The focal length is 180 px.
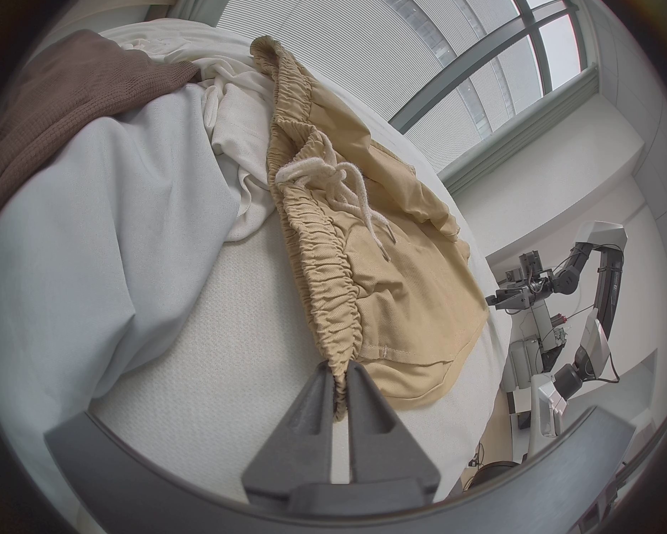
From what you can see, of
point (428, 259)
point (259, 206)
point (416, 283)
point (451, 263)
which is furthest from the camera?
point (451, 263)

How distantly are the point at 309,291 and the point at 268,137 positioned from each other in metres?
0.110

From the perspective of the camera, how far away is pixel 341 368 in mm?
77

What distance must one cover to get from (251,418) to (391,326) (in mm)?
91

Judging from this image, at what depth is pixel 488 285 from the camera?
0.533m

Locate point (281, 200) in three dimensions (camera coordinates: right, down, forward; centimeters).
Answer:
(-3.2, -4.1, 10.8)

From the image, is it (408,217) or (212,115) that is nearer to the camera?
(212,115)

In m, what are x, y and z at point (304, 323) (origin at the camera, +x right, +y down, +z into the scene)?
(-0.016, 0.032, 0.102)

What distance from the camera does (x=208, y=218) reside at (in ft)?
0.266

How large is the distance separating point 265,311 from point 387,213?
7.03 inches

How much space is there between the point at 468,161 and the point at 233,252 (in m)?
2.047

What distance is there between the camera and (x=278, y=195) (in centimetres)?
10.9

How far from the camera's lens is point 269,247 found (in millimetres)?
111

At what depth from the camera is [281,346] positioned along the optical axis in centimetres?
8.8

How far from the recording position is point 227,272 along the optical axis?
8.9cm

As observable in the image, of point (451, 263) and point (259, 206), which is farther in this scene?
point (451, 263)

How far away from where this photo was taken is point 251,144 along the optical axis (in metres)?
0.100

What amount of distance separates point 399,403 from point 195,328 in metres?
0.132

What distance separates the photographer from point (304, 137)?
0.363 ft

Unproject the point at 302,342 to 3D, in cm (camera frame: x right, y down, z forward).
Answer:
(-1.7, 4.1, 9.5)

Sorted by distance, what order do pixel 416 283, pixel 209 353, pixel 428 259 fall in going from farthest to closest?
pixel 428 259, pixel 416 283, pixel 209 353

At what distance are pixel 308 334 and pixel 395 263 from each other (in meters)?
0.111

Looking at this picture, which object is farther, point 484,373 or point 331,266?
point 484,373
